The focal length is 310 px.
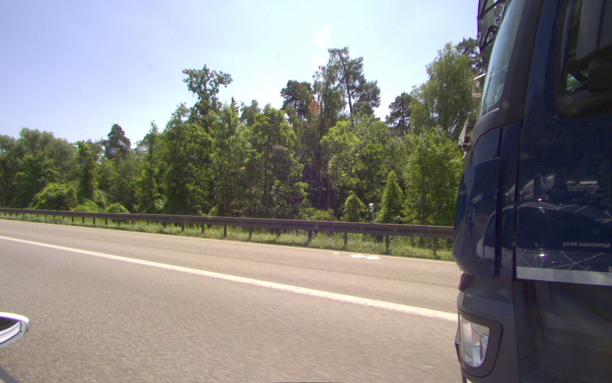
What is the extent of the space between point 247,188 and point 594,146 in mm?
30345

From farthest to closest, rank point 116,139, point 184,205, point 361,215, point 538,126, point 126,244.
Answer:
point 116,139 → point 184,205 → point 361,215 → point 126,244 → point 538,126

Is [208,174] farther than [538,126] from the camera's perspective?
Yes

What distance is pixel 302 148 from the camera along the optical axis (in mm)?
33575

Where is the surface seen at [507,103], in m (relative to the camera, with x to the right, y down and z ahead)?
(1.38, -0.62, 2.14)

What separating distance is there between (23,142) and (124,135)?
25962mm

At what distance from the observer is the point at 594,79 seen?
1.26 meters

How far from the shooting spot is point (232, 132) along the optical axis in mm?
24183

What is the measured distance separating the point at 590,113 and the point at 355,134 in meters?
27.9

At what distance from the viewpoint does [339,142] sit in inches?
858

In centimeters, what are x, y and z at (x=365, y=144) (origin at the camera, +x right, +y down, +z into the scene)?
(504, -431, 2670)

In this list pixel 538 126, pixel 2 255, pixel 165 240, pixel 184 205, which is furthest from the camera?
pixel 184 205

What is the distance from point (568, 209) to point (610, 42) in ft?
2.37

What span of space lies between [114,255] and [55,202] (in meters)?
42.1

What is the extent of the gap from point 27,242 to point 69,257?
179 inches

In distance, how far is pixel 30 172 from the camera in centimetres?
4725

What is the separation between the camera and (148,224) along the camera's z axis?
15187mm

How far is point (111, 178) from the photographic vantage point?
49.9 m

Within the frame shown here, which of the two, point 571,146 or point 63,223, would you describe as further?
point 63,223

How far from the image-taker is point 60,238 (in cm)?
1189

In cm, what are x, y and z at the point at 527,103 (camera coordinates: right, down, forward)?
(109, -45, 155)

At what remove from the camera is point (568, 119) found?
1.30 metres

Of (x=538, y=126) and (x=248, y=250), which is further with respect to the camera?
(x=248, y=250)
